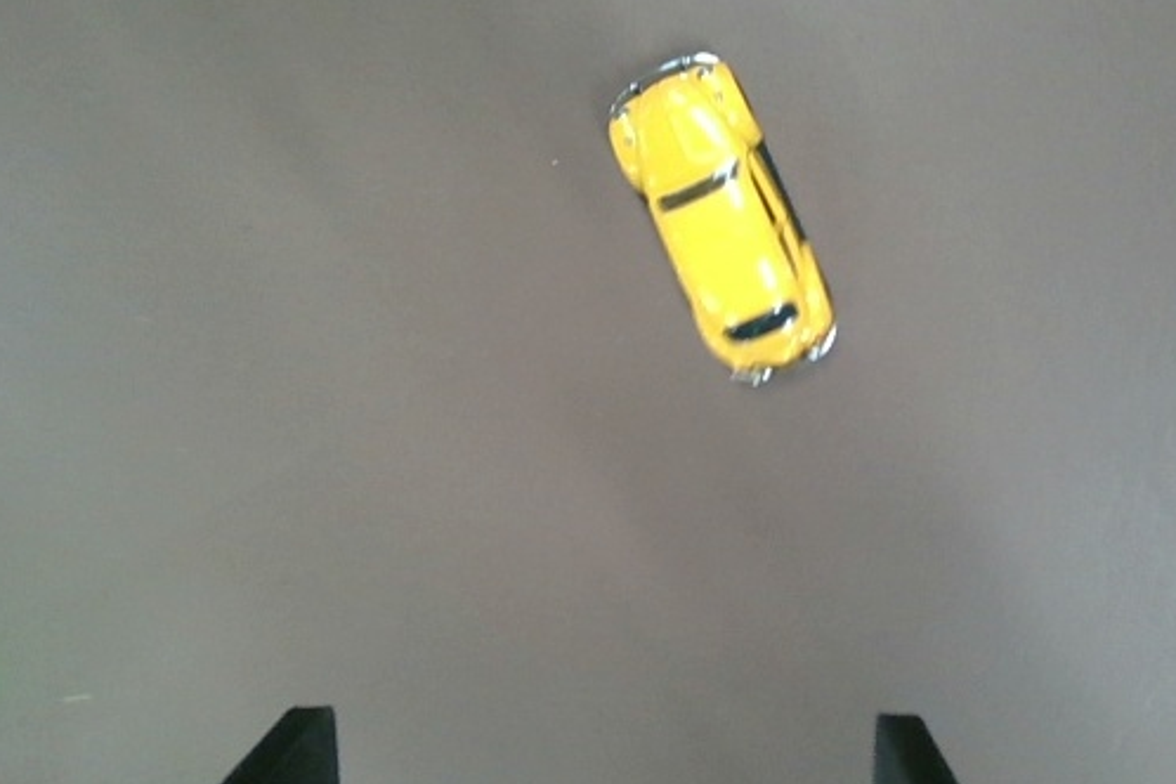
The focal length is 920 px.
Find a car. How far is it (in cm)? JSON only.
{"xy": [686, 135], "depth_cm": 29.1}
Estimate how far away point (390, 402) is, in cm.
36.8
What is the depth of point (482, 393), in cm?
36.1
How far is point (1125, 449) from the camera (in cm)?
32.9
